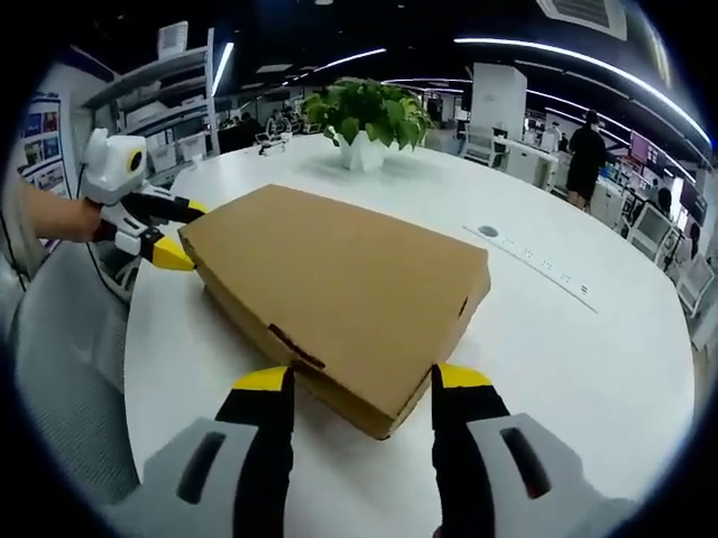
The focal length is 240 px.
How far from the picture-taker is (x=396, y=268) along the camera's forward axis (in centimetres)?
15.5

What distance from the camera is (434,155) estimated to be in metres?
0.939

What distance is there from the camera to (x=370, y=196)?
0.506m

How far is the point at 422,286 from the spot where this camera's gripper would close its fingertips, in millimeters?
52

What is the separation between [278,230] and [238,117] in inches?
261.71

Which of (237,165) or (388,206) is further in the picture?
(237,165)

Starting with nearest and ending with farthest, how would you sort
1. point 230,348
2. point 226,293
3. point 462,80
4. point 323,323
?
point 323,323 → point 226,293 → point 230,348 → point 462,80

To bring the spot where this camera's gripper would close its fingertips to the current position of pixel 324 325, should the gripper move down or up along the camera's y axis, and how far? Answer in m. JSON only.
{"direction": "up", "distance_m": 0.024}

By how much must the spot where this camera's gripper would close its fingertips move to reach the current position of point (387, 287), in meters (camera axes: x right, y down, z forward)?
(0.005, -0.042, 0.014)

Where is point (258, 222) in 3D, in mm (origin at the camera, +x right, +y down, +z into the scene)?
(-100, -42, 215)

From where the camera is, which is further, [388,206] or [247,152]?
[247,152]

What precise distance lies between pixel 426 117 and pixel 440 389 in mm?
747

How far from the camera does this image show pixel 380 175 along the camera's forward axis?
2.104 feet

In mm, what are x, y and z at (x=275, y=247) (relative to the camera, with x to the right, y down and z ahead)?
(-67, -14, 180)

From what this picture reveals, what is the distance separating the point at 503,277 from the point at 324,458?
303mm

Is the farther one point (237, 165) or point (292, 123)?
point (292, 123)

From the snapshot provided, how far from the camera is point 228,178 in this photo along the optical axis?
2.375ft

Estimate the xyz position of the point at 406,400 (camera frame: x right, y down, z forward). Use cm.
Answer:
(2.0, 5.9, 8.8)

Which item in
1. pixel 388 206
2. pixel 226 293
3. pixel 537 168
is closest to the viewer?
pixel 226 293

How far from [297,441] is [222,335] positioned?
139 millimetres

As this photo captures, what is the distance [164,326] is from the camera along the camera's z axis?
0.215m

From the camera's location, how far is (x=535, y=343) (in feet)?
0.647

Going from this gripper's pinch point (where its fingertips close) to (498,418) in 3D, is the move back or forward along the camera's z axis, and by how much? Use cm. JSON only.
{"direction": "back", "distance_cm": 7.3}

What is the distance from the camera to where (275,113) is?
17.125 feet

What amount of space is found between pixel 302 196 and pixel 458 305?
0.691ft

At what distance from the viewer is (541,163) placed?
206.9 centimetres

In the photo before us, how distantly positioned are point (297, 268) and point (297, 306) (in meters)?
0.035
